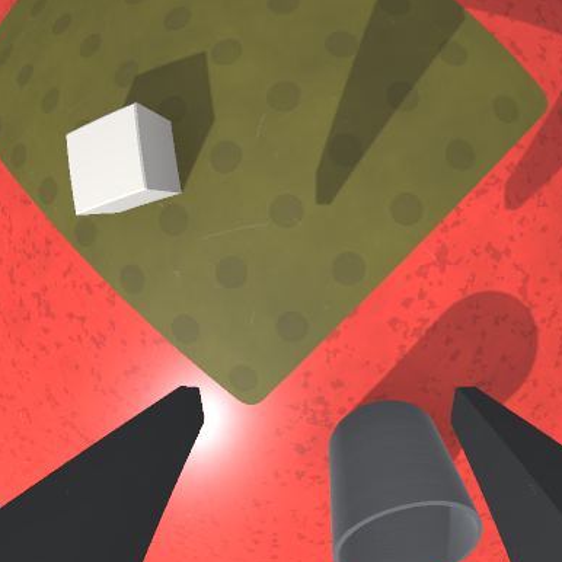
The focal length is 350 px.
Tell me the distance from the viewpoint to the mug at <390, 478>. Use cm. Roughly 14.3 centimetres
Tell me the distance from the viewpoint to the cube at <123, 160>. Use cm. Roughly 15.5 centimetres
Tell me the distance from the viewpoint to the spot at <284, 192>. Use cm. Roughly 19.6 centimetres
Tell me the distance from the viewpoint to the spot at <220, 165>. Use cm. Roughly 19.7 centimetres
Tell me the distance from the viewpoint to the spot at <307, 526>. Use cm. Roughly 24.5 centimetres
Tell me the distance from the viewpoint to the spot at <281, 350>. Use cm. Roughly 21.4 centimetres
